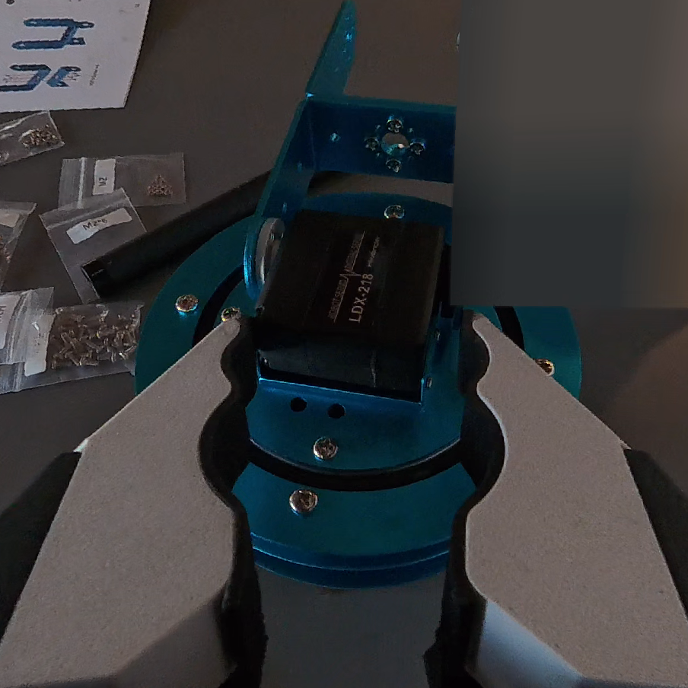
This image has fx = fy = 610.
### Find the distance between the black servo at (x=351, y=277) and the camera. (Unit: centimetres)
Approximately 14.7 cm.

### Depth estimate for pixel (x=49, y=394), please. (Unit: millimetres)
Approximately 252 mm.

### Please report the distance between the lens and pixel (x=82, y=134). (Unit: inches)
Approximately 14.2 in.

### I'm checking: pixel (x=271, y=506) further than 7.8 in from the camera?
No.

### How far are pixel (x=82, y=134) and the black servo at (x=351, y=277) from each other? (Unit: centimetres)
Approximately 28.0 cm.

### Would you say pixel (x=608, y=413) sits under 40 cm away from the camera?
Yes.

